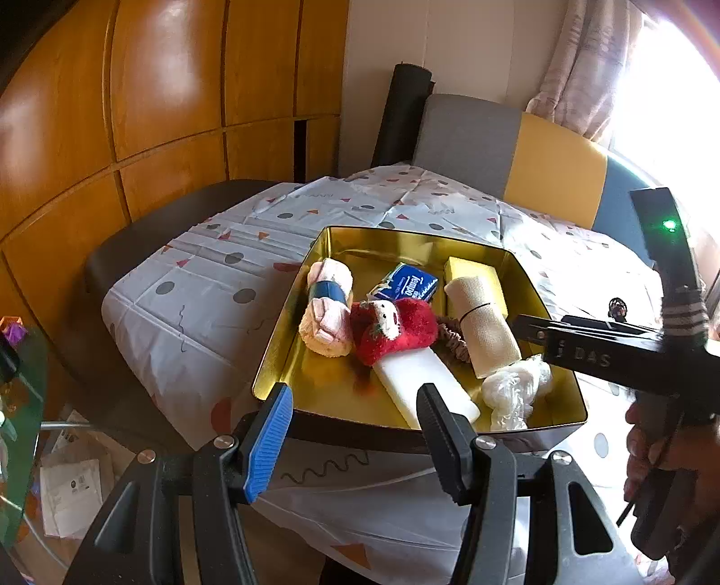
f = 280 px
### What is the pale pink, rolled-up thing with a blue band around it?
A rolled towel

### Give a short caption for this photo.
Gripper facing a gold tray of household items

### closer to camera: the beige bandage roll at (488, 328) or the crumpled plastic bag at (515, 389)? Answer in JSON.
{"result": "crumpled plastic bag"}

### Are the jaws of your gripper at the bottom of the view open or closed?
Your gripper is open, with a clear gap between its jaws.

